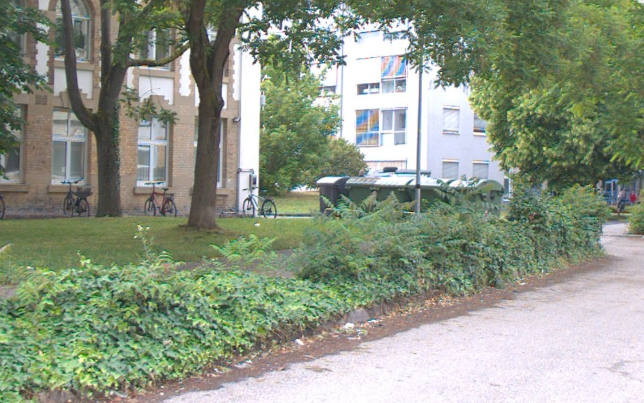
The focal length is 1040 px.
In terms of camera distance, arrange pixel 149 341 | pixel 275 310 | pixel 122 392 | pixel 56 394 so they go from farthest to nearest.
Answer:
pixel 275 310
pixel 149 341
pixel 122 392
pixel 56 394

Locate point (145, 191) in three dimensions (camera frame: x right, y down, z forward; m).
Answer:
(-5.71, -0.32, 33.43)

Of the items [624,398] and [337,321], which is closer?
[624,398]

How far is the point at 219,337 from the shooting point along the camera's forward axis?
7.59m

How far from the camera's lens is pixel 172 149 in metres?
34.2

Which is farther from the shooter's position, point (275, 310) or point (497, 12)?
point (497, 12)

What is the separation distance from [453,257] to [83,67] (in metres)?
21.5

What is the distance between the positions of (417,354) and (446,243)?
4644mm

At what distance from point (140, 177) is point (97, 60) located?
4.09 metres

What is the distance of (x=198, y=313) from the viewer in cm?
744

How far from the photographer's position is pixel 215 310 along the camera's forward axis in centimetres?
790

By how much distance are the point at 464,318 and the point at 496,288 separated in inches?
129

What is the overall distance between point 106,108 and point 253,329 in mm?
19338

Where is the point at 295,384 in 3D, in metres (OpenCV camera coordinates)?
(-0.18, 1.19, 7.19)

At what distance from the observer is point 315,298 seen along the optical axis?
9743 millimetres

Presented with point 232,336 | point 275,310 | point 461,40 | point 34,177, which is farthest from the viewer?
point 34,177

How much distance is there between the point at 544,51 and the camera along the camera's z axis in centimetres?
1690

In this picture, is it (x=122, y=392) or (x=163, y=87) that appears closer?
(x=122, y=392)

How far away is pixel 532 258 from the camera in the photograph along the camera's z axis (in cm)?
1656

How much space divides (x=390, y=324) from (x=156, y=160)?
25158mm

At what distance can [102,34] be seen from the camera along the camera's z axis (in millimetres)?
32450

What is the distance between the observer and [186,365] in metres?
7.06

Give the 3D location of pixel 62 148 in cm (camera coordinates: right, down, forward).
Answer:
(-815, -157, 3249)
